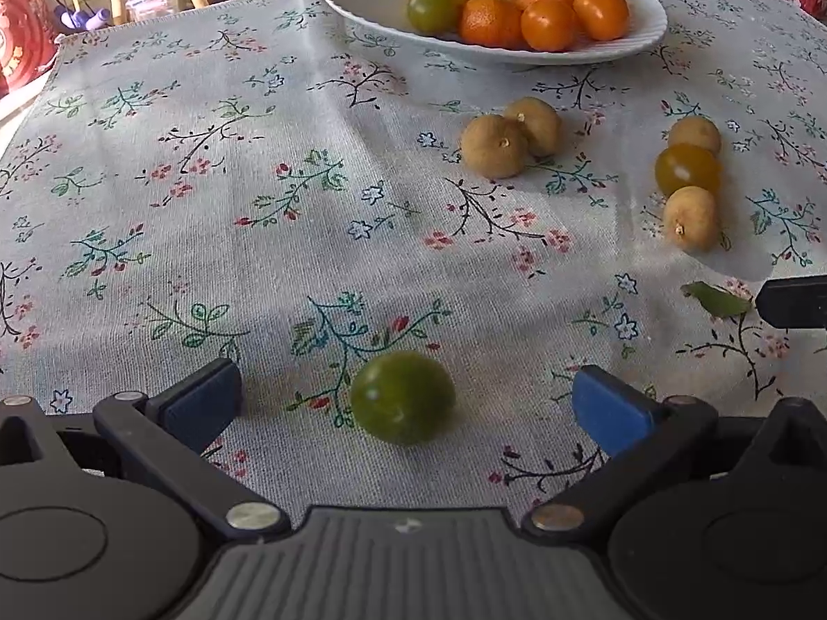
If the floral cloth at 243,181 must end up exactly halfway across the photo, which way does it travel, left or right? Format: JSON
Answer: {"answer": "right"}
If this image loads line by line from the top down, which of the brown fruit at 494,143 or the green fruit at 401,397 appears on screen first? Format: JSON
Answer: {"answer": "the brown fruit"}
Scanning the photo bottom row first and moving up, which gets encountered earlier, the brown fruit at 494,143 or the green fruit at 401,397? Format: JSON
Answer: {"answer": "the green fruit"}
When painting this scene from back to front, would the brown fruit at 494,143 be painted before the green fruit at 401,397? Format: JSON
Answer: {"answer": "yes"}
